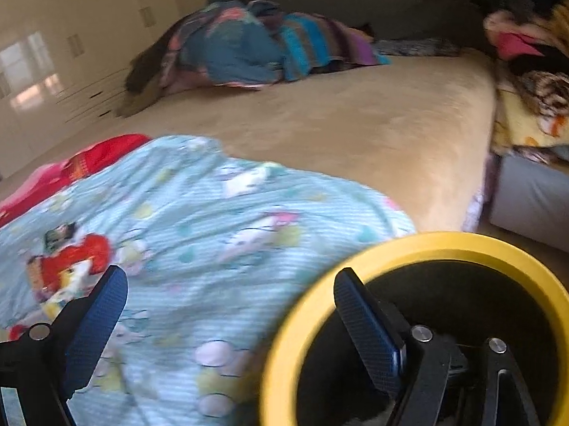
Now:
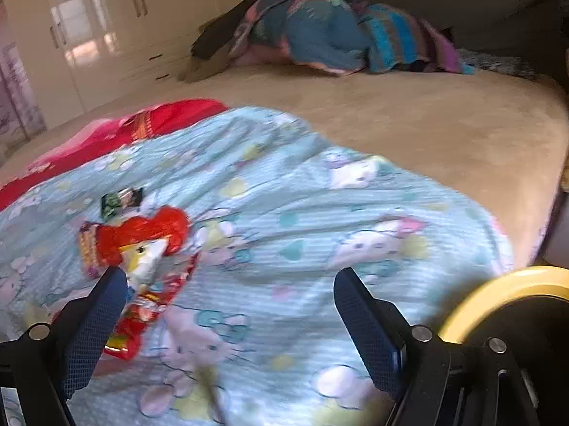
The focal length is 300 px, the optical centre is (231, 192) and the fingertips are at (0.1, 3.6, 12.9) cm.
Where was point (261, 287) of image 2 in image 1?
[157, 287]
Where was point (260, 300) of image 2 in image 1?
[158, 297]
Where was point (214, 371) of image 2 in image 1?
[120, 352]
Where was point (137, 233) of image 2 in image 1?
[71, 259]
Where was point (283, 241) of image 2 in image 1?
[180, 249]
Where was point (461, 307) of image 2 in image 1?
[321, 281]
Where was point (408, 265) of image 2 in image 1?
[277, 253]
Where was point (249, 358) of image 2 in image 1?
[148, 341]
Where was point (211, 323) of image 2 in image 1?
[122, 318]
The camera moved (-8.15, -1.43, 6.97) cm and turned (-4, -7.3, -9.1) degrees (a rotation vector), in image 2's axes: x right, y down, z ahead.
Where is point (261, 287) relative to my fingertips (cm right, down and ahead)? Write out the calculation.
In image 1: (157, 287)
Lens distortion: too large to triangulate
Depth ~ 26.2 cm
Right of the camera ~ 2.7 cm
Down from the camera ~ 8.6 cm
Offset = (right, down, depth) - fingertips = (2.7, 8.6, 26.2) - (0.1, 3.6, 12.9) = (2.6, 5.0, 13.3) cm
Between the fingers? no
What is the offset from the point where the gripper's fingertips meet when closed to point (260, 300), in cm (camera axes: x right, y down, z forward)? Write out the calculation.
In image 1: (158, 297)
Lens distortion: too large to triangulate
Depth ~ 25.5 cm
Right of the camera ~ 2.6 cm
Down from the camera ~ 9.6 cm
Offset = (right, down, depth) - fingertips = (2.6, 9.6, 25.5) - (0.1, 3.6, 12.9) = (2.5, 6.0, 12.6) cm
Between the fingers? no
